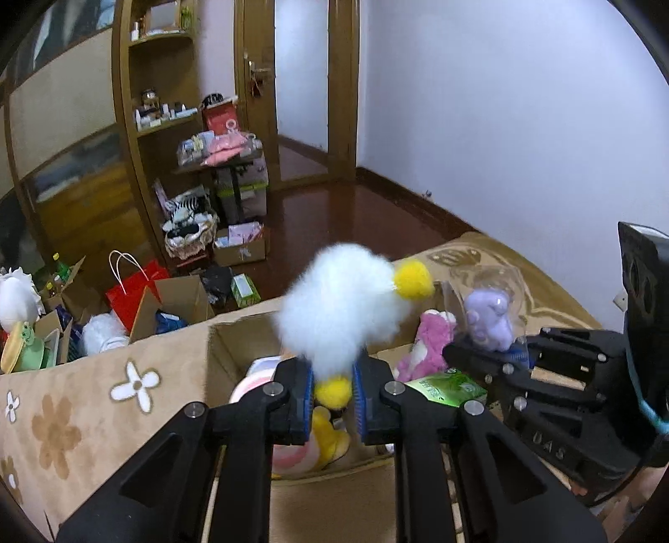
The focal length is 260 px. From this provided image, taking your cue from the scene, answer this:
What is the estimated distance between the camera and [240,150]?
0.90 metres

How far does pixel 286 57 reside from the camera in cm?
130.2

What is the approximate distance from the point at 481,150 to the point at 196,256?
1503 mm

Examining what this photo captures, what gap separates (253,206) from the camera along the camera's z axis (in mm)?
1415

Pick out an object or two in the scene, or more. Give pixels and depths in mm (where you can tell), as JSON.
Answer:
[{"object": "purple plush", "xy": [489, 320], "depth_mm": 129}, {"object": "white fluffy plush", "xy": [341, 303]}]

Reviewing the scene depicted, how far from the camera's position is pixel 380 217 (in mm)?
1598

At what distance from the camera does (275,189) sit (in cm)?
184.4

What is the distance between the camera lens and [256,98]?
1360mm

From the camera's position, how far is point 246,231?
116.3cm

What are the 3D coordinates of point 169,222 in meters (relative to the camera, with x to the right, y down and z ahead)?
(-0.764, -0.241, 1.029)

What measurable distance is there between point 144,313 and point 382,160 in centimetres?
181.5

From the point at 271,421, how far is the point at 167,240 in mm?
1184

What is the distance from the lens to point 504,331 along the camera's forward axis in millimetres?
124

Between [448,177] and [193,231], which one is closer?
[193,231]

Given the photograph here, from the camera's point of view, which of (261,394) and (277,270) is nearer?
(261,394)

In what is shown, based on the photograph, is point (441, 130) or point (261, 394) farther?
point (441, 130)

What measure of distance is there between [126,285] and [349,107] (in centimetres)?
187.2

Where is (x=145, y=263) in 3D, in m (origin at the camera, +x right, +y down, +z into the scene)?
(-0.965, -0.048, 1.084)
